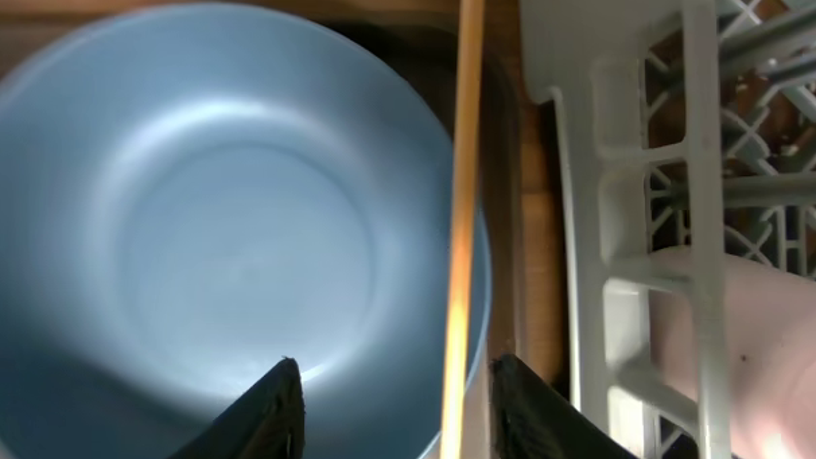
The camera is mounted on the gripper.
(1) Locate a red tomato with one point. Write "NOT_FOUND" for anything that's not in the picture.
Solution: NOT_FOUND
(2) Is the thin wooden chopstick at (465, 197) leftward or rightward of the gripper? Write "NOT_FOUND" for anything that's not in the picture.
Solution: Right
